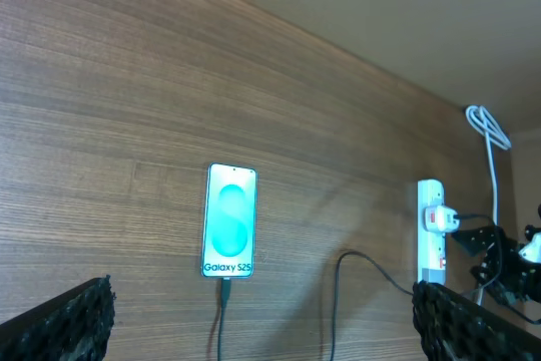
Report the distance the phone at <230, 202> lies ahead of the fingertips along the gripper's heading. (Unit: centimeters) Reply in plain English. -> Along where the gripper points, the separation between its tips and the phone at <230, 202> is 30.6cm.
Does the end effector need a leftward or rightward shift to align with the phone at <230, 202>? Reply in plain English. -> Compared with the jaws, the phone at <230, 202> is off to the left.
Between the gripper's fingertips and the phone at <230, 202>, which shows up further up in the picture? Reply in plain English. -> The phone at <230, 202> is further up in the picture.
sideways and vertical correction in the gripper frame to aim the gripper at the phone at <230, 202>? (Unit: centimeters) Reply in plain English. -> To line the gripper up with the phone at <230, 202> in its own frame, it should move 5.2cm left and 14.3cm down.
